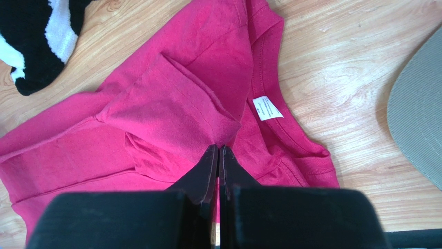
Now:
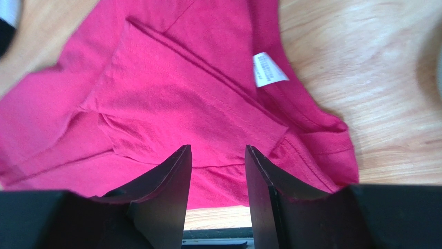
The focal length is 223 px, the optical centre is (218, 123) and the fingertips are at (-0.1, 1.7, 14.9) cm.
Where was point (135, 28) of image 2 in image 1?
[163, 57]
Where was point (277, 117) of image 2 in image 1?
[276, 144]
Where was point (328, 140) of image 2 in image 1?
[315, 164]
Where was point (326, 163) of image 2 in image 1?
[314, 182]
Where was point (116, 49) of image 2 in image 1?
[142, 73]
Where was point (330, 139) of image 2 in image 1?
[316, 163]
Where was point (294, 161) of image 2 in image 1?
[289, 180]
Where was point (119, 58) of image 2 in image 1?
[142, 79]
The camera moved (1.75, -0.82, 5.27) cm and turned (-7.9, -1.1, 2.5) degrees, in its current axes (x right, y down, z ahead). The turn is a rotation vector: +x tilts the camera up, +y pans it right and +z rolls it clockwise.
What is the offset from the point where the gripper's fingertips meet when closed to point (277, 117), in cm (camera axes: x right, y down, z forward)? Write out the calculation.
In image 1: (276, 144)
Lens distortion: small
With the camera's turn undone = (276, 144) rotated by (7.9, 1.1, -2.5) degrees = (281, 111)
Disparity in y = 111 − 117 = -6 px, too small to triangulate
Depth by eye ≈ 19.2 cm
Right of the camera = (x − centre x) × depth / focal length = (277 − 218) × 19.2 / 223 = 5.1 cm
Down from the camera = (y − centre y) × depth / focal length = (117 − 123) × 19.2 / 223 = -0.5 cm
From the fingertips = (right, down, depth) − fingertips = (5.1, -0.5, 19.2) − (-0.1, 1.7, 14.9) = (5.2, -2.2, 4.3) cm
Between the fingers? no
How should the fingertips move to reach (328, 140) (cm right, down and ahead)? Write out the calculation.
In image 1: (315, 164)
Lens distortion: small, but the shift is too small to rely on once the turn is undone
Depth by eye ≈ 18.0 cm
Right of the camera = (x − centre x) × depth / focal length = (328 − 218) × 18.0 / 223 = 8.9 cm
Down from the camera = (y − centre y) × depth / focal length = (140 − 123) × 18.0 / 223 = 1.4 cm
From the fingertips = (right, down, depth) − fingertips = (8.9, 1.4, 18.0) − (-0.1, 1.7, 14.9) = (9.0, -0.3, 3.1) cm
Between the fingers? no
